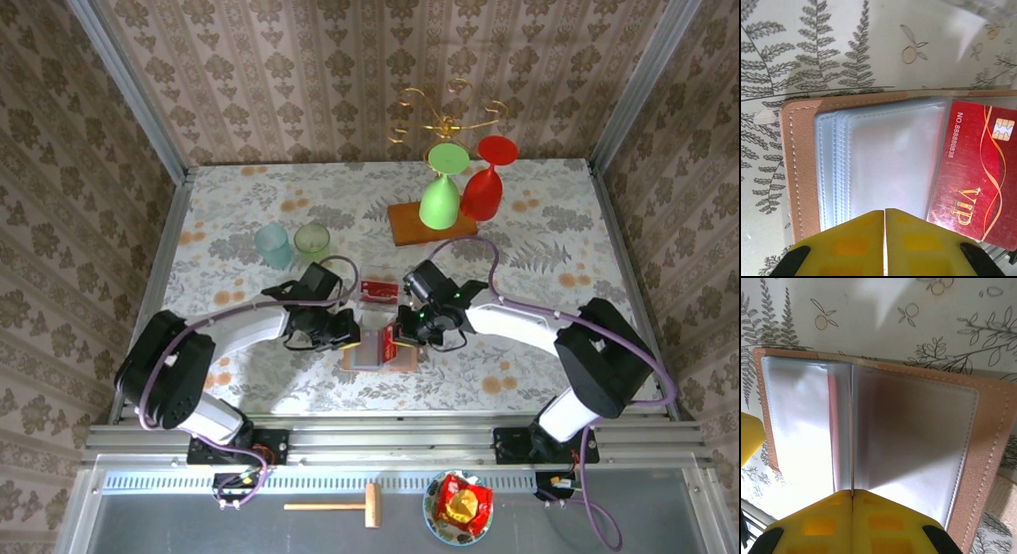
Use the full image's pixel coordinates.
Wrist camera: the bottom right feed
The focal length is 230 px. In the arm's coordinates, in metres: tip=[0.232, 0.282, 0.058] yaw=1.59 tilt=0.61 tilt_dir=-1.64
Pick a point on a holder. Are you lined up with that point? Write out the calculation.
Holder: at (992, 444)
Where the gripper would land if it went straight down: (893, 456)
Offset right in the image ≈ 0.043 m
Offset up in the image ≈ 0.019 m
Image right, in the arm's axes = (cos(yaw), sin(yaw)) = (cos(1.59), sin(1.59)) = (-0.019, 1.000)
Image up, in the arm's axes = (-sin(yaw), cos(yaw)) = (-1.000, -0.019)
Move = offset right · image right + offset up · image up = 0.043 · (-0.019, 1.000) + 0.019 · (-1.000, -0.019) = (-0.020, 0.043) m
Target = tip + move = (0.232, 0.282) + (-0.020, 0.043) = (0.212, 0.325) m
Length of the move = √((-0.020)² + 0.043²) = 0.047 m
Lined up (within 0.02 m)? 0.047 ≥ 0.02, so no
